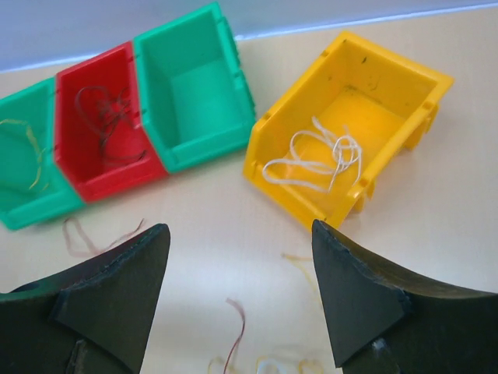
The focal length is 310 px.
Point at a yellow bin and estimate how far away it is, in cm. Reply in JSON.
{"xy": [366, 93], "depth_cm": 35.6}
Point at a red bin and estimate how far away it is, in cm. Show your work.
Pixel: (106, 155)
Edge pixels: (82, 62), (118, 192)
Apparent span = √((118 - 82)² + (192 - 62)²) = 135 px
Physical span ≈ 18.2 cm
Depth = focal length · physical span / apparent span = 310 · 18.2 / 135 = 41.8 cm
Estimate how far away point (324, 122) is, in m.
0.364
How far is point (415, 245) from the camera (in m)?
0.298
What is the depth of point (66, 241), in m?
0.412
